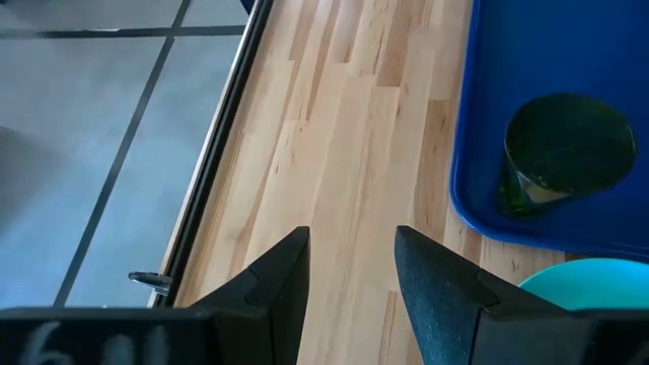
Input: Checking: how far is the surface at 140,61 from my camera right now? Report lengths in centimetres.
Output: about 208 cm
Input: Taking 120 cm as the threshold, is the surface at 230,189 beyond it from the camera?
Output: nope
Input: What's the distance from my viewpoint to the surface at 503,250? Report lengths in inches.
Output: about 15 in
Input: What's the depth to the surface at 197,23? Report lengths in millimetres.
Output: about 2035 mm
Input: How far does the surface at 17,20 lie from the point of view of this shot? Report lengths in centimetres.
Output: about 264 cm
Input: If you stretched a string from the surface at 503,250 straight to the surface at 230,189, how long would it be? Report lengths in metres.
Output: about 0.40 m
